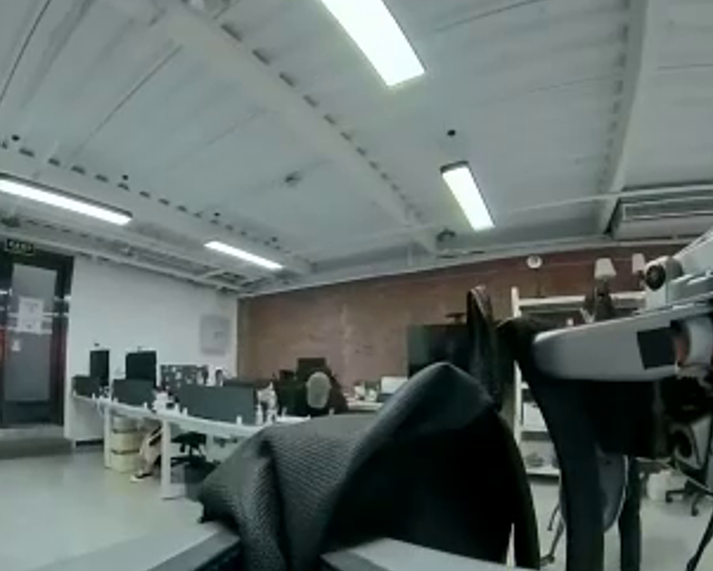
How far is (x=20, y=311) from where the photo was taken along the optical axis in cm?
311.9

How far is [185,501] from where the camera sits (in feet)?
7.617

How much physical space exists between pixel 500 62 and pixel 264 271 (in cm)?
380.0

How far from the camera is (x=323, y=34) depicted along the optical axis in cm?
175.6

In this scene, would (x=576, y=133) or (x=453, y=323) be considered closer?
(x=576, y=133)

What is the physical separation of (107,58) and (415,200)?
294.4cm

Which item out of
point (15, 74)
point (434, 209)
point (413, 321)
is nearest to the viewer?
point (15, 74)

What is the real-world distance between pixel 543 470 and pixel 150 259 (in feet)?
17.782

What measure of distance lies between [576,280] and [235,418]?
408.5 cm

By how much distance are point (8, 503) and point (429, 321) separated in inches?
189.38

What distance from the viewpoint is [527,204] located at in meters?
3.827

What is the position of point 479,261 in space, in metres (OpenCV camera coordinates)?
(1.564, -0.318, 4.625)

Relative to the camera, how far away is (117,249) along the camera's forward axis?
159.69 inches

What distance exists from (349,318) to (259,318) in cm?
145.7

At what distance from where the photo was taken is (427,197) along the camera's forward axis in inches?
145.51

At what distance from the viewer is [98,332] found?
393.9 centimetres

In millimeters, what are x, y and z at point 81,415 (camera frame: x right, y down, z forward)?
(-3517, 1626, 3521)

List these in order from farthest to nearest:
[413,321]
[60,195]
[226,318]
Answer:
1. [226,318]
2. [413,321]
3. [60,195]

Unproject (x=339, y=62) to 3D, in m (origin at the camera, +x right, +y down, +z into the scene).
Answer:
(-0.050, -1.290, 1.966)

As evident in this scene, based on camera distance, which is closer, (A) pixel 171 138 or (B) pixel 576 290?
(A) pixel 171 138

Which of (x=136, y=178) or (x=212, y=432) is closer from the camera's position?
(x=212, y=432)

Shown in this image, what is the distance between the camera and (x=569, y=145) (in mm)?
2757

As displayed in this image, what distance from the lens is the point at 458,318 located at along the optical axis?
4287mm
